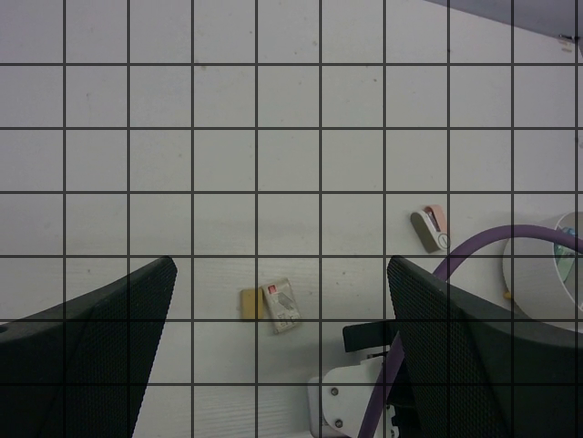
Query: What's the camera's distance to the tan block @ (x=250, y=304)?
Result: I'd estimate 379 millimeters.
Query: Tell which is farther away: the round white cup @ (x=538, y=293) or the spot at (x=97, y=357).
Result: That would be the round white cup @ (x=538, y=293).
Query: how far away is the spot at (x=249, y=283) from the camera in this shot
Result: I'd say 397 millimeters.
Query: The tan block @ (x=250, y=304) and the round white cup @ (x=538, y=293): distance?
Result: Roughly 360 millimeters.
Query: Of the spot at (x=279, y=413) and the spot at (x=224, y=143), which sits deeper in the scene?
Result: The spot at (x=224, y=143) is more distant.
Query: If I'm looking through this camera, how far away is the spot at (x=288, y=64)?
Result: About 508 millimeters from the camera.
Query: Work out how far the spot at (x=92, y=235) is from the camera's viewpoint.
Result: About 362 millimeters from the camera.
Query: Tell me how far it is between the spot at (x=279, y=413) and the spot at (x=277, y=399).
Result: roughly 14 millimeters
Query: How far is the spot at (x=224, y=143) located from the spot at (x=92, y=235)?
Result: It's about 181 millimeters.
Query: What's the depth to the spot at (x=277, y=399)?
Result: 369 millimeters or so.
